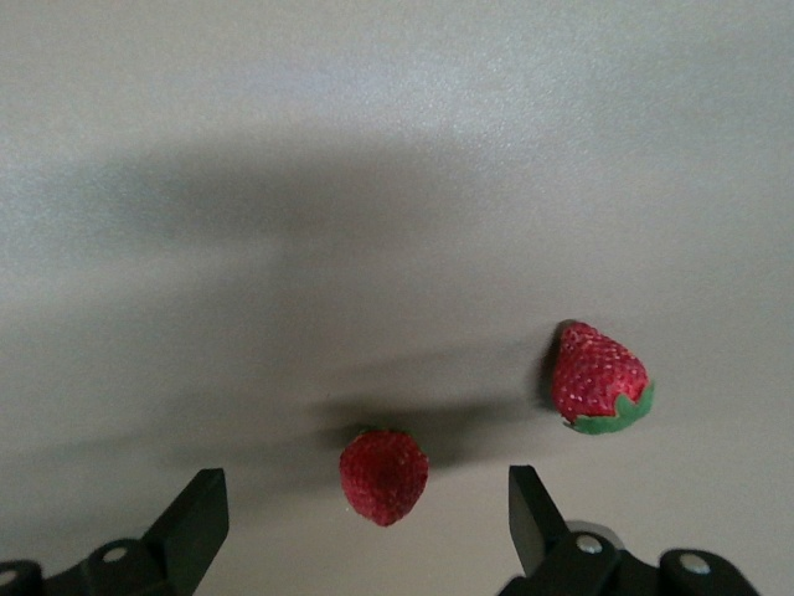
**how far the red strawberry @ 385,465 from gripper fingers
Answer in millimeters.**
My estimate: 7 millimeters.

